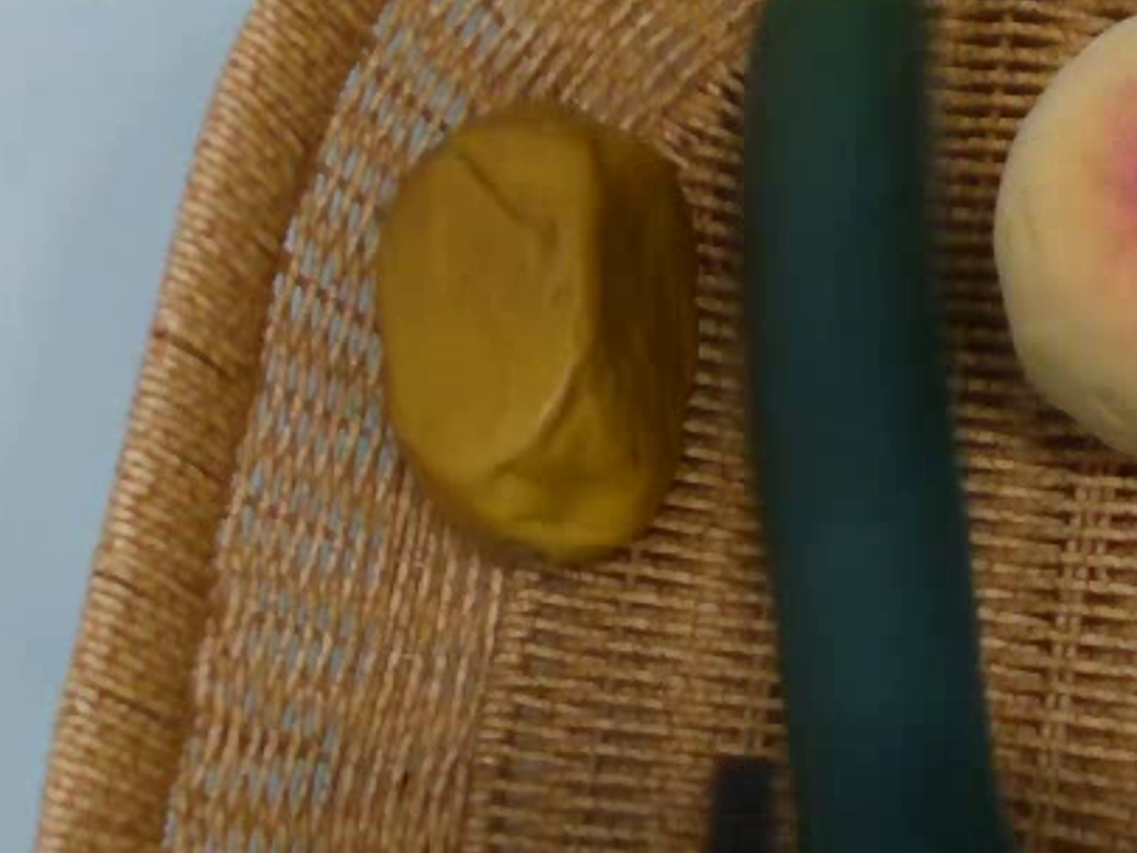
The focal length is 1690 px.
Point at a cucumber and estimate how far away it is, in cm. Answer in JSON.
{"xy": [871, 579], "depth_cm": 26.0}
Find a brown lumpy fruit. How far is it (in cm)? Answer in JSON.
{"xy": [546, 326], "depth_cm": 31.2}
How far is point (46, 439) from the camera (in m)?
0.410
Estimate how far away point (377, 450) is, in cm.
34.8
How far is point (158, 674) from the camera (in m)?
0.323
